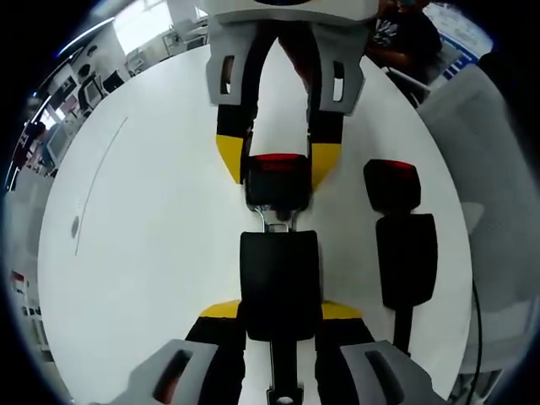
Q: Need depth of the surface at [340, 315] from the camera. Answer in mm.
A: roughly 78mm
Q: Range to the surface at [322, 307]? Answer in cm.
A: roughly 9.1cm
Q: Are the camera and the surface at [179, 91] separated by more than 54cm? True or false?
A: false
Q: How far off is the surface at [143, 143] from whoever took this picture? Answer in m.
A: roughly 0.194m
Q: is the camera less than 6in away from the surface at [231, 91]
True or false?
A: true
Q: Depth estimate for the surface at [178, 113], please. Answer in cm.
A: roughly 20.9cm
